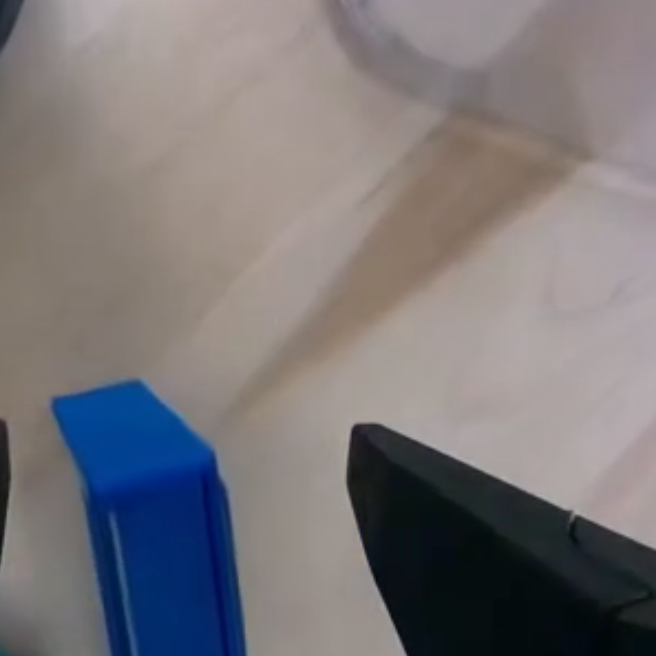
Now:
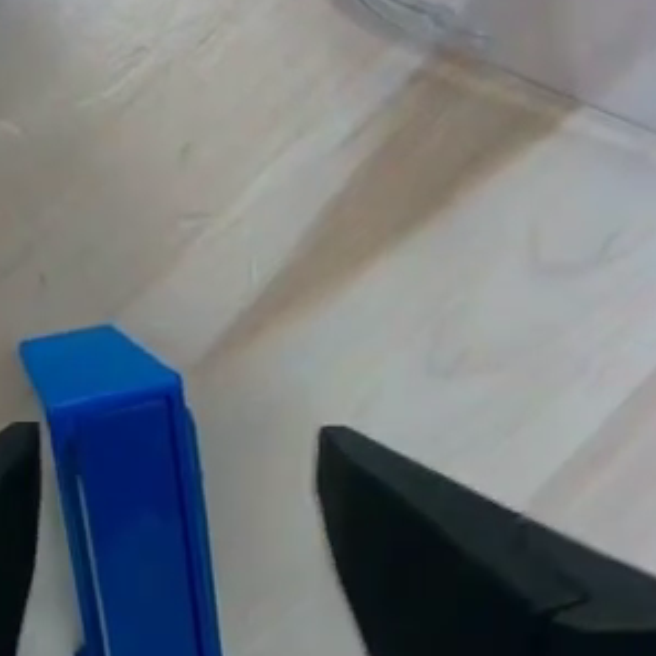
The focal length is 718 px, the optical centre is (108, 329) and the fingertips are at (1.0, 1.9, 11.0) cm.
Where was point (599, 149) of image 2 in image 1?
[611, 198]
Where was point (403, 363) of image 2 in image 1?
[422, 405]
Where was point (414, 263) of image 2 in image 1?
[429, 310]
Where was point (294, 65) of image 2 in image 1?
[316, 126]
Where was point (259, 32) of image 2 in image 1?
[282, 96]
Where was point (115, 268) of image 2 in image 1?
[143, 328]
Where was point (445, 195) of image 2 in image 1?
[461, 245]
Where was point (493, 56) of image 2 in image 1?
[509, 112]
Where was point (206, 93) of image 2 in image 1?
[231, 156]
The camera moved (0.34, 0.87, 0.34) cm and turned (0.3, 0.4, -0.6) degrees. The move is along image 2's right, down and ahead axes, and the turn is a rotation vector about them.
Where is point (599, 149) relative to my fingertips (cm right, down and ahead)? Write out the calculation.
Same point in image 1: (611, 198)
Lens distortion: small
With the camera's turn undone = (611, 198) rotated by (-0.3, -0.4, 0.6) degrees = (604, 208)
Shift in y = 208 - 149 = 59 px
Pixels from centre = 208 - 329 = -121 px
Depth = (focal length × move down - pixels from centre × move ahead) / shift = (718 × 0.87 - (-121) × 0.34) / 59 = (624.66 - (-41.14)) / 59 = 665.8 / 59 = 11.3 cm
Right of the camera = (x - centre x) × depth / focal length = (599 - 108) × 11.3 / 718 = 7.7 cm
Down from the camera = (y - centre y) × depth / focal length = (149 - 329) × 11.3 / 718 = -2.8 cm
Offset = (right, down, depth) - fingertips = (7.7, -2.8, 11.3) - (1.0, 1.9, 11.0) = (6.7, -4.7, 0.3) cm
Between the fingers? no
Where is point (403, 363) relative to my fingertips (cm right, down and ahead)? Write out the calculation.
Same point in image 1: (422, 405)
Lens distortion: small
With the camera's turn undone = (422, 405) rotated by (-0.3, -0.4, 0.6) degrees = (415, 412)
Shift in y = 412 - 363 = 49 px
Pixels from centre = 412 - 329 = 83 px
Depth = (focal length × move down - pixels from centre × move ahead) / shift = (718 × 0.87 - 83 × 0.34) / 49 = (624.66 - 28.22) / 49 = 596.44 / 49 = 12.2 cm
Right of the camera = (x - centre x) × depth / focal length = (403 - 108) × 12.2 / 718 = 5.0 cm
Down from the camera = (y - centre y) × depth / focal length = (363 - 329) × 12.2 / 718 = 0.6 cm
Offset = (right, down, depth) - fingertips = (5.0, 0.6, 12.2) - (1.0, 1.9, 11.0) = (4.0, -1.3, 1.2) cm
Between the fingers? no
